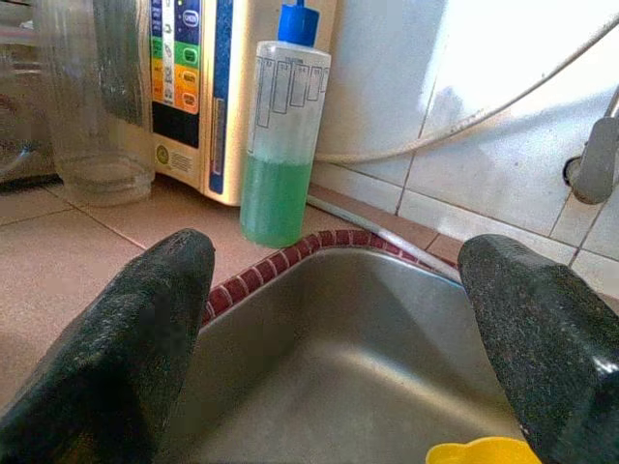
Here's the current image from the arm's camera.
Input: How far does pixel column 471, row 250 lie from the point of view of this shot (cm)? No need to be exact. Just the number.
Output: 10
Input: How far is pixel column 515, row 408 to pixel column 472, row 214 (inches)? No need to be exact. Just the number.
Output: 15
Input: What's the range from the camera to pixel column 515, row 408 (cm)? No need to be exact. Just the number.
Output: 8
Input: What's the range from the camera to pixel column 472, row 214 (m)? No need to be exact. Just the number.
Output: 0.43
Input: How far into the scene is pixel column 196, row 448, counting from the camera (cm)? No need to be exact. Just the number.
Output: 31
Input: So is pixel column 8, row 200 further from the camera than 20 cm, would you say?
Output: Yep
